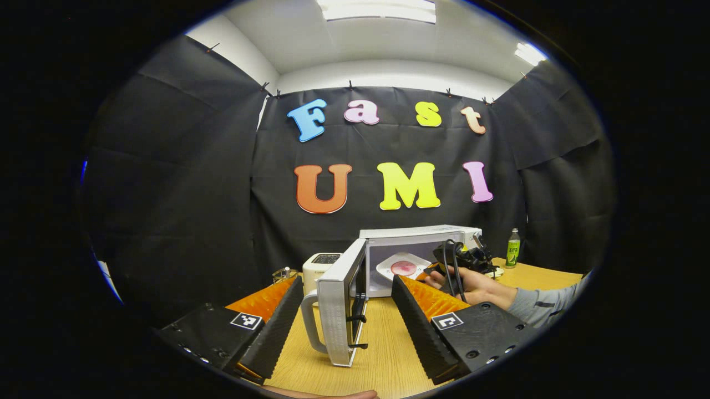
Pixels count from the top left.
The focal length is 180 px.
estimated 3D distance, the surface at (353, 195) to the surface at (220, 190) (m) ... 0.683
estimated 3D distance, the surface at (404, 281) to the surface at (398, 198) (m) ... 0.811
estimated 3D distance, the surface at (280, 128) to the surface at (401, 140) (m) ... 0.754
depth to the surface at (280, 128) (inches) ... 38.2
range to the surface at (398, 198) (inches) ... 35.9
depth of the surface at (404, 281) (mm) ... 133
